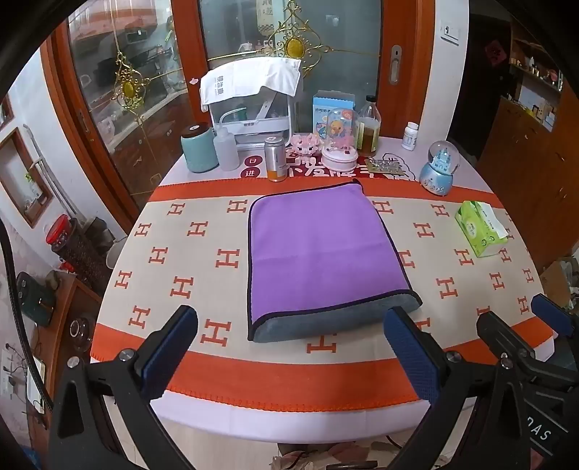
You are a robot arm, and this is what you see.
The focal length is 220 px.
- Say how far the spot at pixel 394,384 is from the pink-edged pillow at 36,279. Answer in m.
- I can't find the pink-edged pillow in this picture.
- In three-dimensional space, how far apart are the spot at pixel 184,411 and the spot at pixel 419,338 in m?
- 0.359 metres.
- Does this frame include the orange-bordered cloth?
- Yes.
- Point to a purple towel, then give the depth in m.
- 318,253, 0.419 metres
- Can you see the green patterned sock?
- No.
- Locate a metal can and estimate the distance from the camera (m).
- 277,159, 0.517 metres
